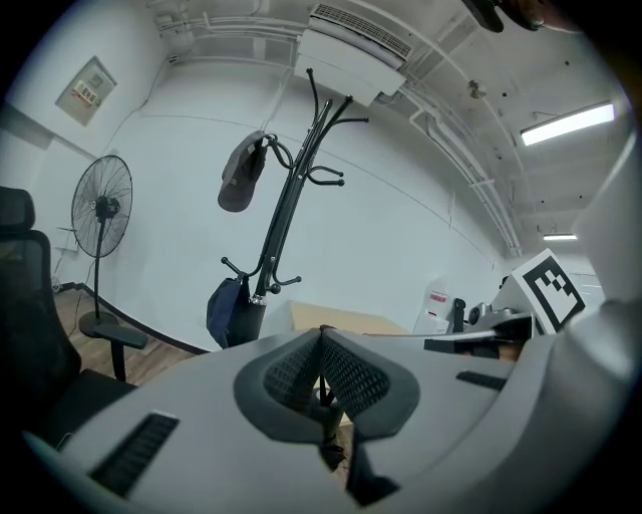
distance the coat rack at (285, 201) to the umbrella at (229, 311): 351 millimetres
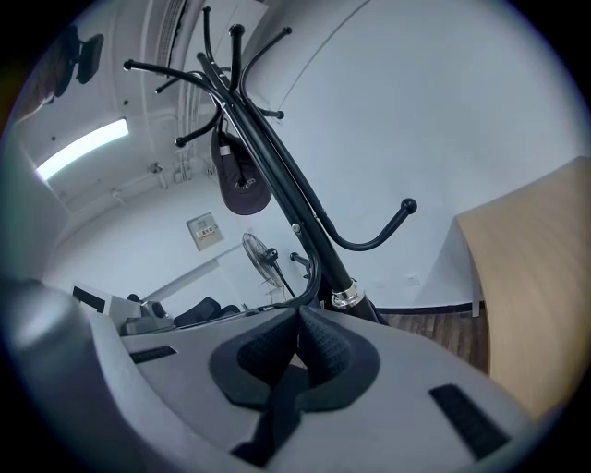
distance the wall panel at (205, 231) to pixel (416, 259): 2787 millimetres
